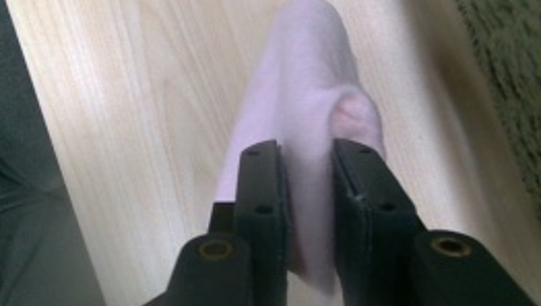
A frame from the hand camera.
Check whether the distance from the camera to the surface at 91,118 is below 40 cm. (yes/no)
Yes

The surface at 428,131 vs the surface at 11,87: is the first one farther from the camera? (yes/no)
No

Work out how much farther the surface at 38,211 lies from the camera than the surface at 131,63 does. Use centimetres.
14.4 cm

